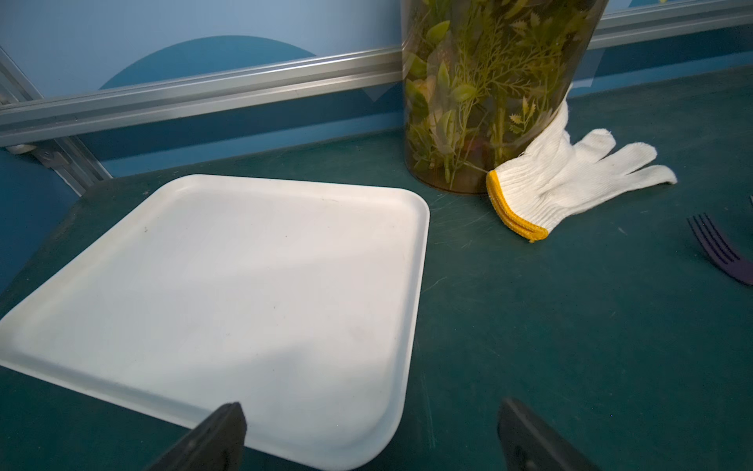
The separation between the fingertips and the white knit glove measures 275 millimetres.
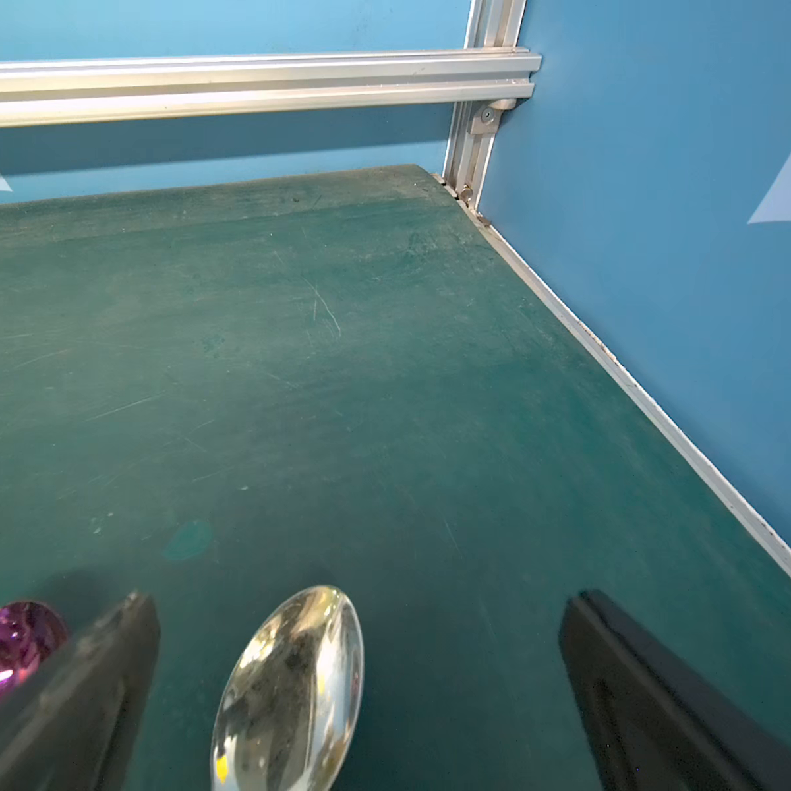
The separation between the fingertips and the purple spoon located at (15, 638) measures 135 millimetres.
